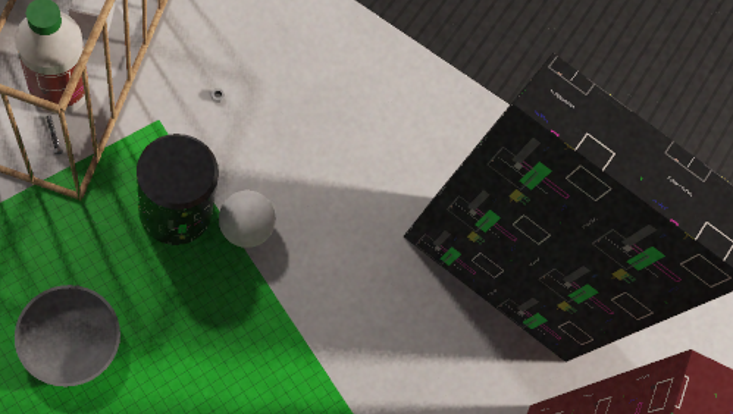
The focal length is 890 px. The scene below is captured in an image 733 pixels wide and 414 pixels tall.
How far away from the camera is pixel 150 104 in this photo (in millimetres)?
924

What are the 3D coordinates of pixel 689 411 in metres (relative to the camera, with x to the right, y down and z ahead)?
(0.220, 0.141, 0.628)

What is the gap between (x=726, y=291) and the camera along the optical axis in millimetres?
679

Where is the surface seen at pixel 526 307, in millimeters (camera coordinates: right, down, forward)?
(156, 99, 888)

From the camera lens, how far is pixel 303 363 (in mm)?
864

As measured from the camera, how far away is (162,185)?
2.559 ft

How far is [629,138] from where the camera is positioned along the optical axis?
2.214 feet

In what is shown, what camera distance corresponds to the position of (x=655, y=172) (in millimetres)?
670

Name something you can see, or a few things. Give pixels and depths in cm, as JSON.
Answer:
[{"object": "can", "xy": [177, 188], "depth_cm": 78.2}, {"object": "box", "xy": [589, 219], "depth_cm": 71.4}, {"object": "ball", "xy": [247, 219], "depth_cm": 84.5}]

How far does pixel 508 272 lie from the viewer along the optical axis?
33.68 inches

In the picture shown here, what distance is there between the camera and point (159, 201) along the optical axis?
0.776m
